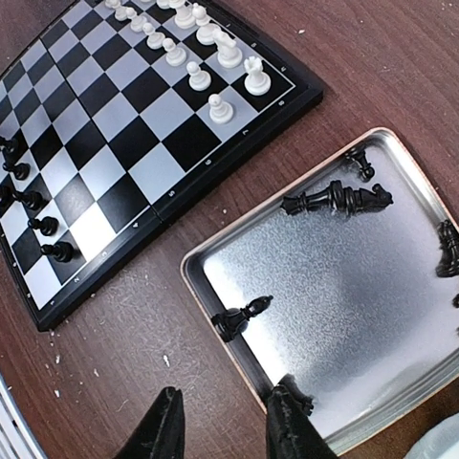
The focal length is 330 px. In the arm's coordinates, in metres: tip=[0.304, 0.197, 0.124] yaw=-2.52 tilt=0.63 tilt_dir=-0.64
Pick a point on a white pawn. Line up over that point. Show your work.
White pawn: pixel (200, 80)
Spot straight below the gripper: (261, 341)
Offset right in the image ~ -0.033 m
Offset up in the image ~ 0.176 m
Image right, in the arm's axes = (cos(yaw), sin(yaw)) = (cos(-2.52), sin(-2.52)) = (-0.813, -0.582)
Image up, in the arm's axes = (-sin(yaw), cos(yaw)) = (0.582, -0.813)
Move = offset right * image right + offset up * image up = -0.033 * (-0.813, -0.582) + 0.176 * (0.582, -0.813) = (0.129, -0.124) m
Goal = tip + move = (0.304, 0.197) + (0.129, -0.124) = (0.433, 0.073) m
Distance to move = sqrt(0.129**2 + (-0.124)**2) = 0.179 m
Lined up before the move (within 0.02 m)? 0.179 >= 0.02, so no
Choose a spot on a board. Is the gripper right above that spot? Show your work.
Board: pixel (123, 147)
Spot straight below the gripper: (261, 341)
Offset right in the image ~ -0.094 m
Offset up in the image ~ 0.136 m
Image right, in the arm's axes = (cos(yaw), sin(yaw)) = (cos(-2.52), sin(-2.52)) = (-0.813, -0.582)
Image up, in the arm's axes = (-sin(yaw), cos(yaw)) = (0.582, -0.813)
Move = offset right * image right + offset up * image up = -0.094 * (-0.813, -0.582) + 0.136 * (0.582, -0.813) = (0.156, -0.056) m
Goal = tip + move = (0.304, 0.197) + (0.156, -0.056) = (0.460, 0.141) m
Distance to move = sqrt(0.156**2 + (-0.056)**2) = 0.166 m
Lined up (within 0.02 m)? 0.166 >= 0.02, so no
